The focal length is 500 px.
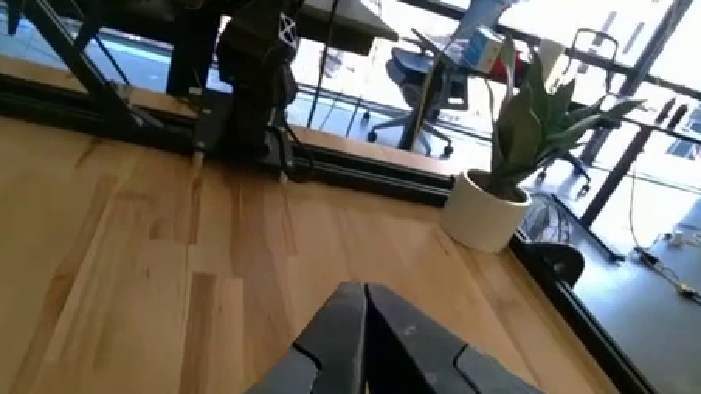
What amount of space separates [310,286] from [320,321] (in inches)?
15.17

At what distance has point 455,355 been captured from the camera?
7.2cm

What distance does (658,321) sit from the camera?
2530mm

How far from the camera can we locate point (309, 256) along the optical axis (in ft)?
1.650

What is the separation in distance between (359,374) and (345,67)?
3.617 meters

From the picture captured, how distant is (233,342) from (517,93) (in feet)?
1.291

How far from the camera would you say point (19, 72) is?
61.8 cm

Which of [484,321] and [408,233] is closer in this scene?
[484,321]

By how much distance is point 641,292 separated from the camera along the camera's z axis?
9.055 feet

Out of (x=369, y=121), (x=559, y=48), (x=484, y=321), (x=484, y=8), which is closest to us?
(x=484, y=321)

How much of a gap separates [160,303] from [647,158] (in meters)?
5.109

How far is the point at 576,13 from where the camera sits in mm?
3850

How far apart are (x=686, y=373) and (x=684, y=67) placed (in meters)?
3.063

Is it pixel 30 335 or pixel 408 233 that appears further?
pixel 408 233

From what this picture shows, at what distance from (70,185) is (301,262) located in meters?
0.235

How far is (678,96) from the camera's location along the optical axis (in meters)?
4.407

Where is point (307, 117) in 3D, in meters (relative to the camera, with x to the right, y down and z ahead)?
(-0.285, -0.521, 3.303)

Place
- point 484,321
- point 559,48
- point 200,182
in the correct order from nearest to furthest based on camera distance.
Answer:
point 484,321, point 200,182, point 559,48

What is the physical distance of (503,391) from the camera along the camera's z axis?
0.204ft

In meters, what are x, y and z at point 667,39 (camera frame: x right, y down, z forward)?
(2.495, -1.239, 4.113)

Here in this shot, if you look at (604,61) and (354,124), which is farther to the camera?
(604,61)

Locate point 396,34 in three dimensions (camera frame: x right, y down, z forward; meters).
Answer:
(0.091, -0.330, 1.042)

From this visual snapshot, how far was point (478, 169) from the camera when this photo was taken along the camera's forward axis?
0.657 metres
